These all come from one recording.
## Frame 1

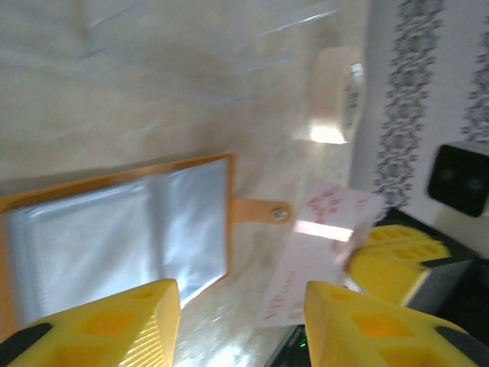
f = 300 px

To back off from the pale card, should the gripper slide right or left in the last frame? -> left
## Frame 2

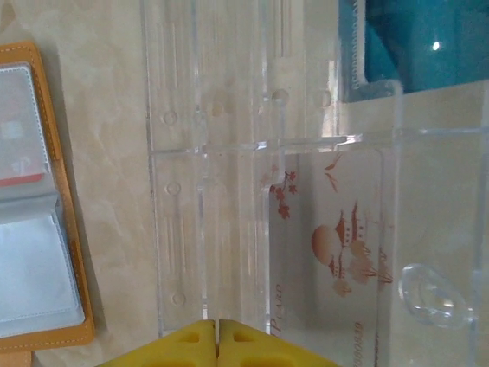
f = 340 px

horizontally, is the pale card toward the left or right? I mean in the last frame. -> right
